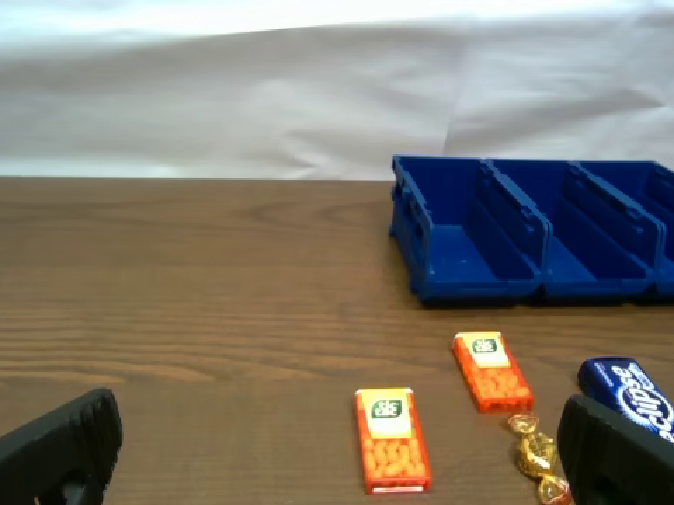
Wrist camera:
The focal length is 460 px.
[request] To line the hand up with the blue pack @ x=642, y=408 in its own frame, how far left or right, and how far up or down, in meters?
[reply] It's 0.184 meters to the right and 0.136 meters down.
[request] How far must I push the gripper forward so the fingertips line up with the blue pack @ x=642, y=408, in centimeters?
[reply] 14.8 centimeters more.
